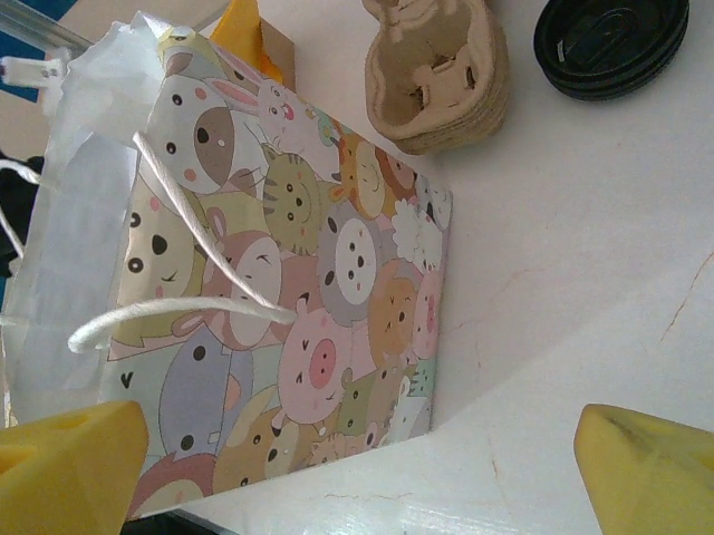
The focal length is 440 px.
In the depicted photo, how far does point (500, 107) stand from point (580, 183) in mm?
81

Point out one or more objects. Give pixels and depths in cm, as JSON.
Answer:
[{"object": "open cartoon-animal gift bag", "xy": [301, 290], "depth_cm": 20.1}, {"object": "round black lid", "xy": [611, 40], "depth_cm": 29.8}]

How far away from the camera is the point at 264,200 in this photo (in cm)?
17.8

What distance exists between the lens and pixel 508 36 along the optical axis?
0.372 m

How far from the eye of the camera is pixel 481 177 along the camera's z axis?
1.205ft

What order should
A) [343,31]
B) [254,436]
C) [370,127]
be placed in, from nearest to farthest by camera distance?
1. [254,436]
2. [370,127]
3. [343,31]

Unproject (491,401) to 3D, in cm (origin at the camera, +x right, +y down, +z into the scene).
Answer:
(10.4, 10.3, 33.4)

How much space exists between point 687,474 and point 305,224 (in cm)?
16.4

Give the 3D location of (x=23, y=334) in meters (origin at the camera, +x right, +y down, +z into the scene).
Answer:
(-0.177, 0.036, 0.232)

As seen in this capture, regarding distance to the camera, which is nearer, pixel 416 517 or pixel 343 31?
pixel 416 517

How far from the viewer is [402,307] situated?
0.957 ft

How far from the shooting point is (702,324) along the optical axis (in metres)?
0.265

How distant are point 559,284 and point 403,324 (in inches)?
4.79

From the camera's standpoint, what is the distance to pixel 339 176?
0.231 m

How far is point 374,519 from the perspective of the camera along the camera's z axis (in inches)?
14.82

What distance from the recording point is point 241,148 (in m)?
0.168

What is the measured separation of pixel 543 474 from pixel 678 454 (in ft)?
0.899

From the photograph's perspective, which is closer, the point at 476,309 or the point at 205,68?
the point at 205,68
